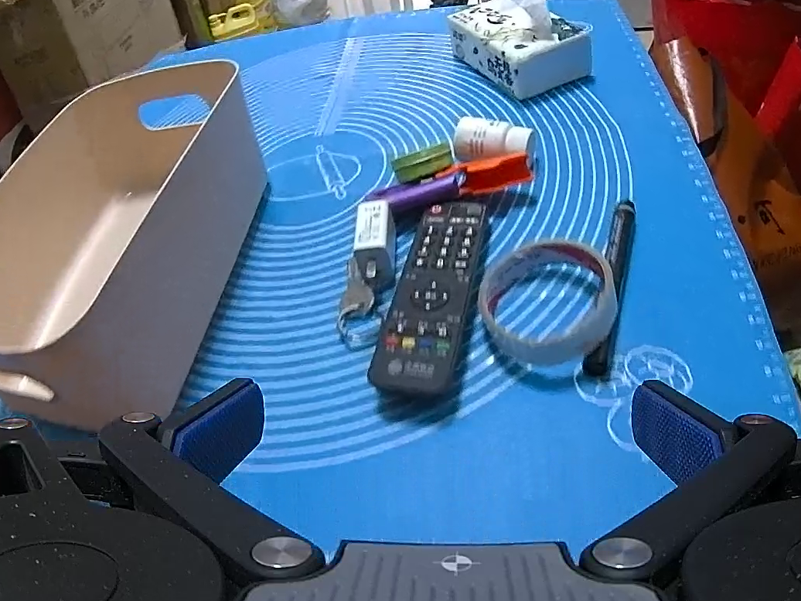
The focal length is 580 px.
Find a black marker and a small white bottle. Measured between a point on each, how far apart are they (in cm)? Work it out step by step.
Black marker: pixel (616, 286), depth ≈ 36.1 cm
Small white bottle: pixel (492, 137), depth ≈ 45.2 cm
Offset across the image ≈ 13.5 cm
Depth offset = 45.2 - 36.1 = 9.1 cm
Straight-line distance = sqrt(offset across the image^2 + depth offset^2) = sqrt(13.5^2 + 9.1^2) = 16.3 cm
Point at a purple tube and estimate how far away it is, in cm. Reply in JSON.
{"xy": [417, 195], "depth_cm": 42.7}
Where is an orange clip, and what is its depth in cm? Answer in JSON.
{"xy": [496, 174], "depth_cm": 43.2}
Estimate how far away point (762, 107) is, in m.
0.904
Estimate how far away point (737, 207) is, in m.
0.708
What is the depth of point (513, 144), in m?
0.449
